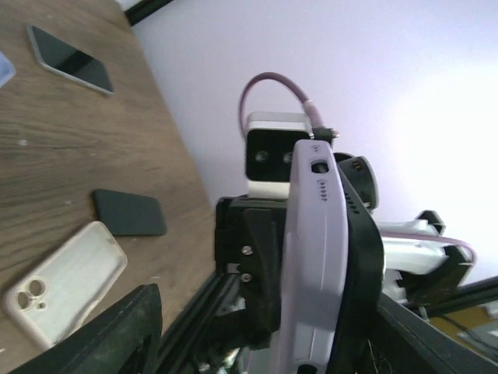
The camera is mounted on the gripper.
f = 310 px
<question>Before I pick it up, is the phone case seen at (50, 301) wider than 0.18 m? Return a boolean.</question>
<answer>false</answer>
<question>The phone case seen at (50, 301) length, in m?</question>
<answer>0.154 m</answer>
